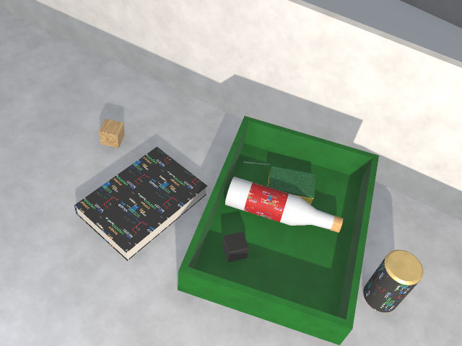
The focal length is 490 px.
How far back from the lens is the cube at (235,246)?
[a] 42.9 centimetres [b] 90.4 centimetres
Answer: [b]
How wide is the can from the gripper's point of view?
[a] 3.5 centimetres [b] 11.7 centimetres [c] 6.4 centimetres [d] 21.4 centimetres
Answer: [c]
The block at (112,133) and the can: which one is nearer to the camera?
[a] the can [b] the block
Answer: [a]
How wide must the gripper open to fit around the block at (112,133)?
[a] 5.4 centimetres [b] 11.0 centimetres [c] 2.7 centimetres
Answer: [a]
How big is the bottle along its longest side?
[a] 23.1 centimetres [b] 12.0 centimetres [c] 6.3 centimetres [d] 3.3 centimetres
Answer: [a]
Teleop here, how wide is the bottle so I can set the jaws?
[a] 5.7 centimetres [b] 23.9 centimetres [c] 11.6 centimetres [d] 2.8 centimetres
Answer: [a]
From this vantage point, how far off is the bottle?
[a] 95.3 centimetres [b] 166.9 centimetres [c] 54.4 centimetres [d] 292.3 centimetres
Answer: [a]
